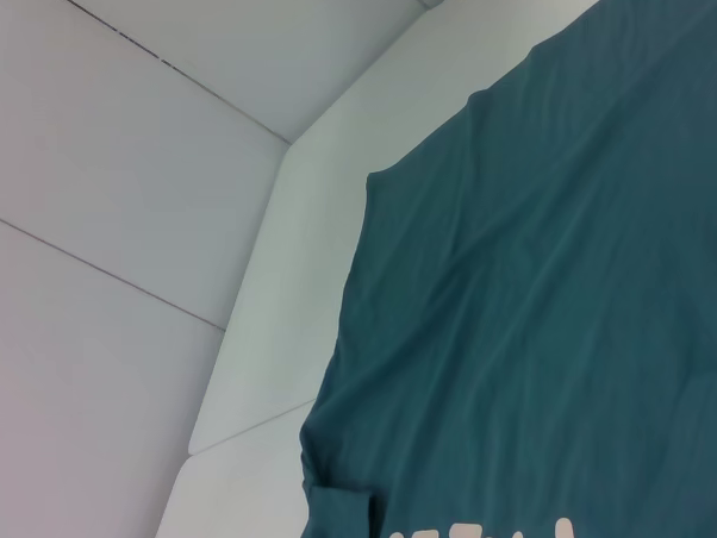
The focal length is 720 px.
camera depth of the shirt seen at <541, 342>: 18.9 inches
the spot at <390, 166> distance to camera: 33.9 inches
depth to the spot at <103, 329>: 39.8 inches
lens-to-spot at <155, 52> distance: 46.6 inches
